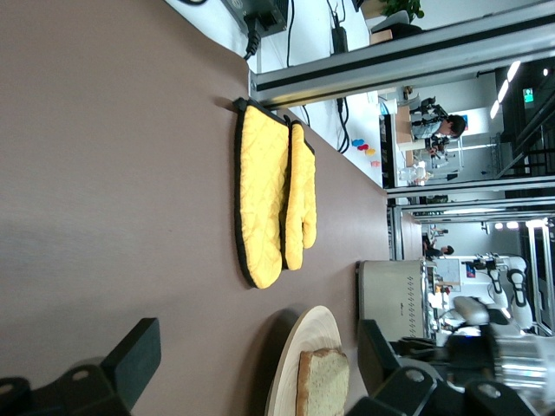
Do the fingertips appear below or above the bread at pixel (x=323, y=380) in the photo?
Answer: above
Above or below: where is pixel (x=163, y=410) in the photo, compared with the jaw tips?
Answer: below
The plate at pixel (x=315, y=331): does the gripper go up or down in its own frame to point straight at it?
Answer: down
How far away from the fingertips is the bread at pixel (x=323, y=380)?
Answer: 42.6 cm
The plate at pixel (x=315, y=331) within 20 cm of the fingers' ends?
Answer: no
